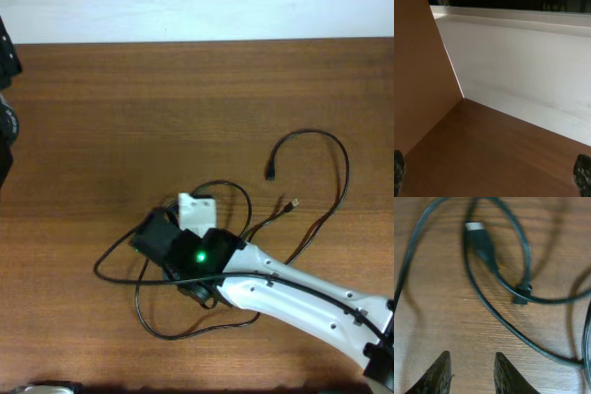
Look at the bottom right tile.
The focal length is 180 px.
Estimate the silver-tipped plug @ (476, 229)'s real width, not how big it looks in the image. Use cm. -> Something like 1.8 centimeters.
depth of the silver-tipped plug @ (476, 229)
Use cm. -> 17.6 centimeters.
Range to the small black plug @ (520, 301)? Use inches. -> I'd say 6.9 inches.
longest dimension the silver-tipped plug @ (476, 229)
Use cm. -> Probably 5.6 centimeters.
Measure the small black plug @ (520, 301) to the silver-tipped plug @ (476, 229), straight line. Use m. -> The distance is about 0.084 meters.
